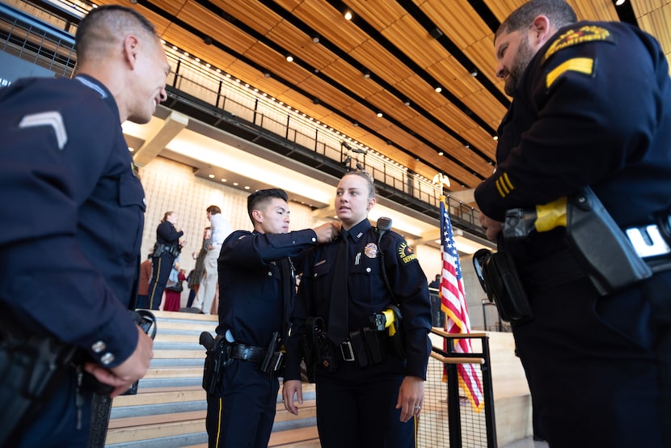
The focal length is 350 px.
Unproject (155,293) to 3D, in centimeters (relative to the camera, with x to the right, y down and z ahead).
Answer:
(-309, 120, 596)

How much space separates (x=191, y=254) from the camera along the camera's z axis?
423 inches

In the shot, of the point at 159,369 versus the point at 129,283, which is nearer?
the point at 129,283

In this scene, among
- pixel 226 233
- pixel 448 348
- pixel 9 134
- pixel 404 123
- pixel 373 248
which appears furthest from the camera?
pixel 404 123

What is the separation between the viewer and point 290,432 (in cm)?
318

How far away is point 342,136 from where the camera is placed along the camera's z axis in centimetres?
1288

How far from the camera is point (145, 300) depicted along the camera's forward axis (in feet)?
20.4

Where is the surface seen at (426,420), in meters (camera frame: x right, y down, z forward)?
(0.97, 2.11, 3.71)

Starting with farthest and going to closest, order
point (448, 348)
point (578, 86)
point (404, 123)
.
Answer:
point (404, 123), point (448, 348), point (578, 86)

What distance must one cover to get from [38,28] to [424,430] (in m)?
4.47

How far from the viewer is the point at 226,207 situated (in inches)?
463

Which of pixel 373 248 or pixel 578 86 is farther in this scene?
pixel 373 248

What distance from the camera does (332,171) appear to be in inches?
448

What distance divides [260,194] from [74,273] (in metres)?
1.74

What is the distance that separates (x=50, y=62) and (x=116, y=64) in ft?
3.78

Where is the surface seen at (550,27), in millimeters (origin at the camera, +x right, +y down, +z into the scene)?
(753, -690, 1215)

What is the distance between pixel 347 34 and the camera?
8.27 metres

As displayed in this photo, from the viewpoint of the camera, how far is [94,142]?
2.52 feet

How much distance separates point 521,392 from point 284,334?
15.5 ft

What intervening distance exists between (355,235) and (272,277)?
22.7 inches

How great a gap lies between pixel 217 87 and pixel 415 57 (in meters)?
5.68

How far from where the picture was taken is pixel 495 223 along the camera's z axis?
1.23 m

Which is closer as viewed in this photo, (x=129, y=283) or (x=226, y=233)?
(x=129, y=283)
